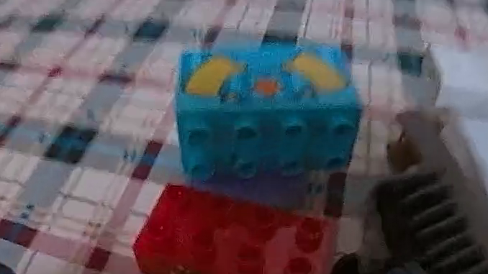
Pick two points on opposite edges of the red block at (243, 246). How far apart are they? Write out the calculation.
Real span ≈ 6.3 cm
Endpoints: (143, 227), (330, 264)
Span in the image = sqrt((330 - 143)^2 + (264 - 227)^2) = 191 px
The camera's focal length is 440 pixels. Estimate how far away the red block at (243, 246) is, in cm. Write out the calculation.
Distance from the camera = focal length * real span / span in the image = 440 * 6.3 / 191 = 14.5 cm
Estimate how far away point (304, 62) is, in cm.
15.9
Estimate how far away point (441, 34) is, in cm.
26.6
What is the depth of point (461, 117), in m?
0.175
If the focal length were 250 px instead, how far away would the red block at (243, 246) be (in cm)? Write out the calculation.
Distance from the camera = focal length * real span / span in the image = 250 * 6.3 / 191 = 8.2 cm
